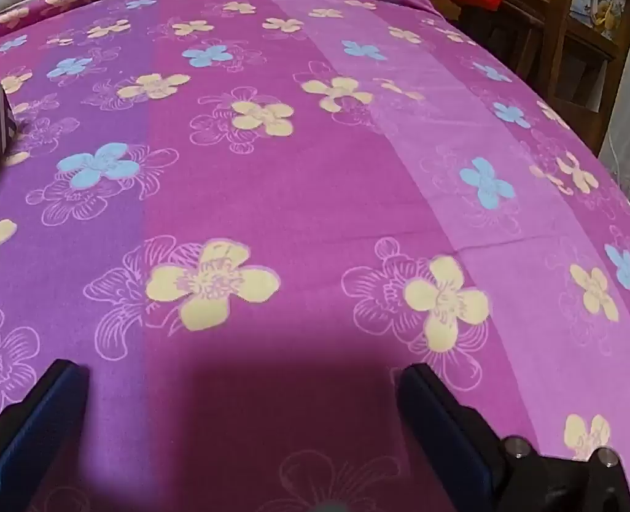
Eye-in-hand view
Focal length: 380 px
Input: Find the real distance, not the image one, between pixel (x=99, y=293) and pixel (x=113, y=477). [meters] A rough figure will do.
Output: 0.07 m
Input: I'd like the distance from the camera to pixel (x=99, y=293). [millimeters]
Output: 117 mm
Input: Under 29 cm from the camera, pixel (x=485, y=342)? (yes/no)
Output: yes
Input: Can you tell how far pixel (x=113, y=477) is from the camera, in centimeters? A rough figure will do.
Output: 8 cm
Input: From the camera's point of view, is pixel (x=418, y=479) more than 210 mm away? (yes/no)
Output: no
